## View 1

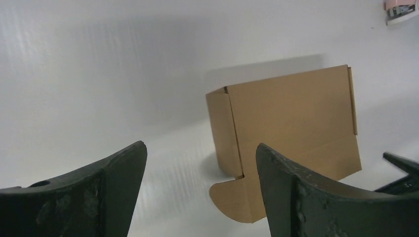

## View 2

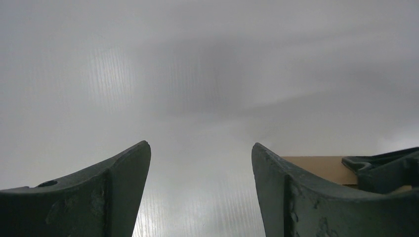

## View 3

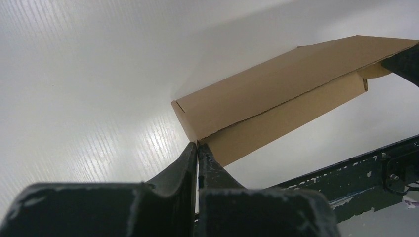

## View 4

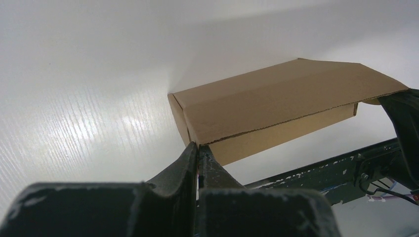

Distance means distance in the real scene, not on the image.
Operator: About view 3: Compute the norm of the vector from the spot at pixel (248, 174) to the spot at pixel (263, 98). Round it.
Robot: 18 cm
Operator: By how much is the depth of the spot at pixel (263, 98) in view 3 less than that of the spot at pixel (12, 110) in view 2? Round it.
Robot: 12 cm
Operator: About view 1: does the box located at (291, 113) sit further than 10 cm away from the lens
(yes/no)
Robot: Yes
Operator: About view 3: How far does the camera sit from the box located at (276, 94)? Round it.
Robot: 16 cm
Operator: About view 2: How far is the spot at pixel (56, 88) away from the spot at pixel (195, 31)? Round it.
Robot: 21 cm
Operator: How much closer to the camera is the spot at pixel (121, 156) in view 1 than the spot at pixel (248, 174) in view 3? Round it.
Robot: 21 cm
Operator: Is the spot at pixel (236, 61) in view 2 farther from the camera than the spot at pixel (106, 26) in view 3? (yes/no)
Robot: Yes
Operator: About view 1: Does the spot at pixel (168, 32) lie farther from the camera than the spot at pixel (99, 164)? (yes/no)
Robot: Yes
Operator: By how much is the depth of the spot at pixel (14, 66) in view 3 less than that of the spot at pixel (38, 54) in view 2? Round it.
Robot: 8 cm
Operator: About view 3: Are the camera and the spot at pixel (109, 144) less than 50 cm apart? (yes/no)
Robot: Yes
